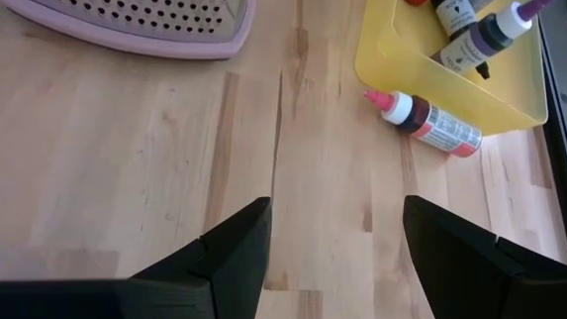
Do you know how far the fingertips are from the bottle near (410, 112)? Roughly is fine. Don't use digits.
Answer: twenty centimetres
